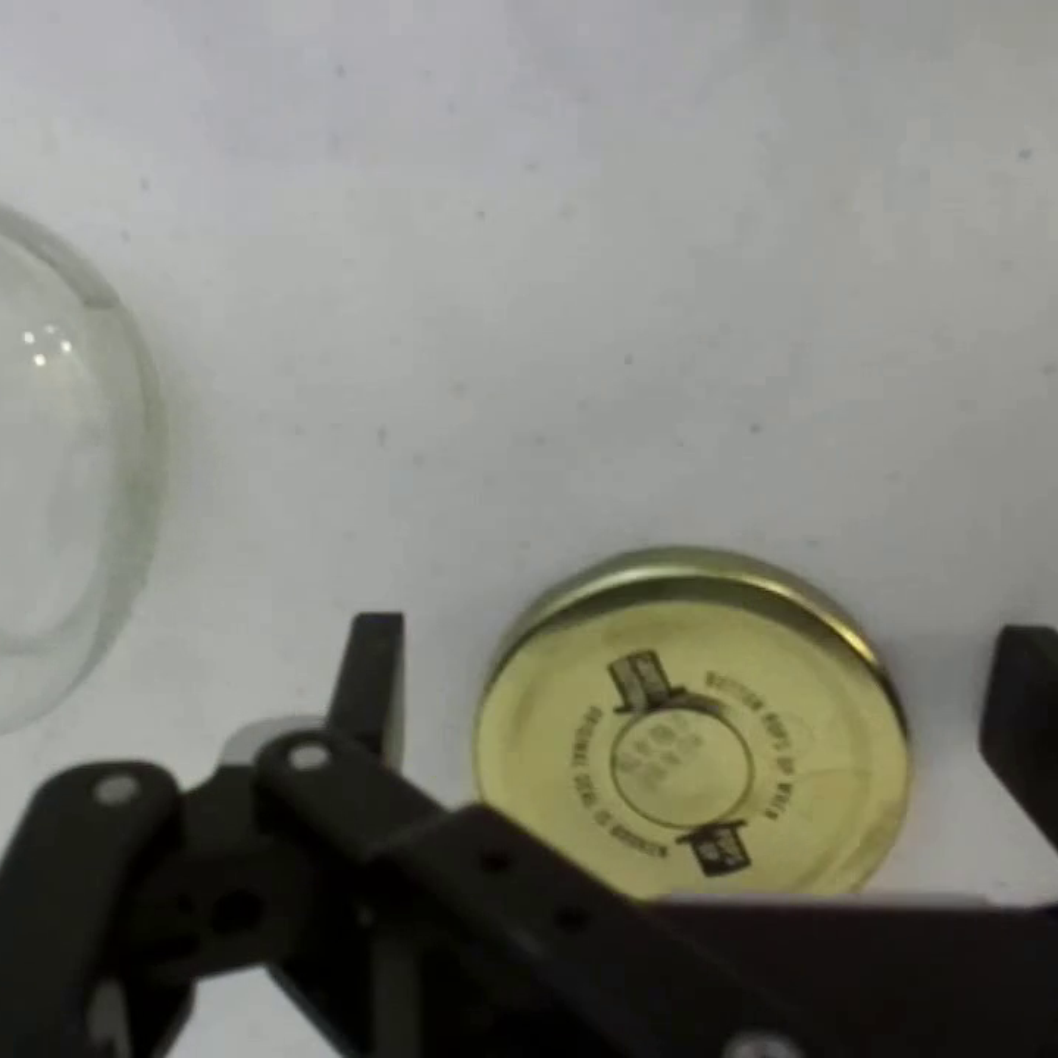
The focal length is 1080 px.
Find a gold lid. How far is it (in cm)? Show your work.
Location: (686, 732)
Endpoints: (477, 725), (899, 718)
Apparent span = √((899 - 477)² + (725 - 718)²) = 422 px
True span ≈ 6.3 cm
Depth = focal length · true span / apparent span = 1080 · 6.3 / 422 = 16.1 cm
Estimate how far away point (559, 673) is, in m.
0.163
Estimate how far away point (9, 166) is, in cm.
16.1
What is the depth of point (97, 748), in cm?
19.5
